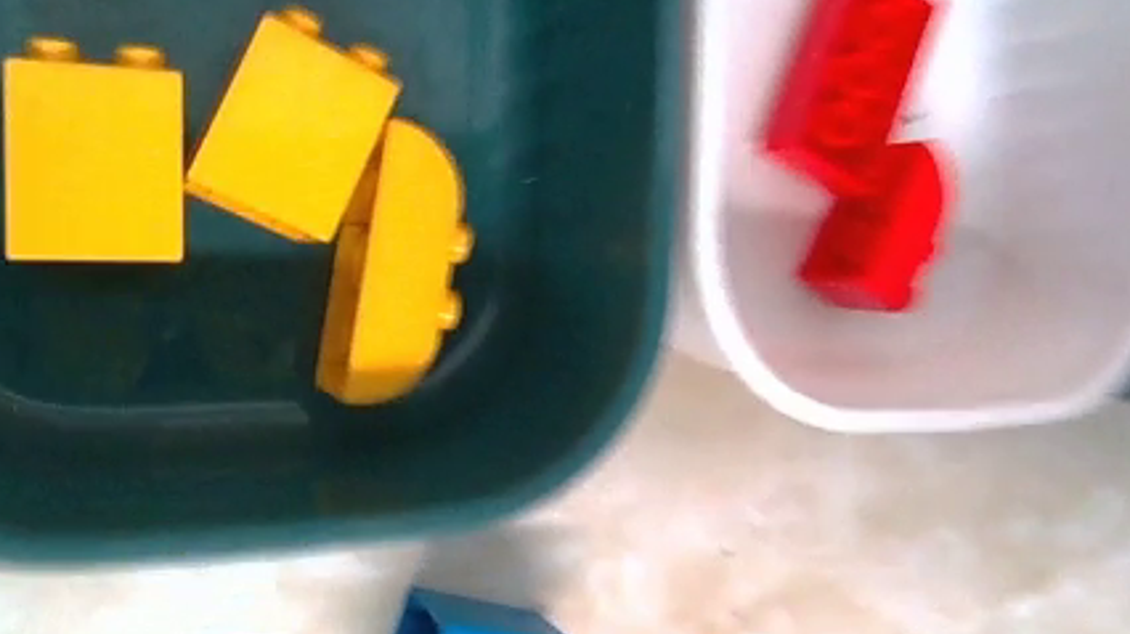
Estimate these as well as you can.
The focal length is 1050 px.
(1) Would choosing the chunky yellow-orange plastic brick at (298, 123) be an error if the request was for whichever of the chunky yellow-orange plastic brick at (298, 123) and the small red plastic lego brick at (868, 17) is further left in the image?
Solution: no
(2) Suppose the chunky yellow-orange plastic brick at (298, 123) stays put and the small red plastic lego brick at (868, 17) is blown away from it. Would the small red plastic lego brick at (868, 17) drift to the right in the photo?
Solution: yes
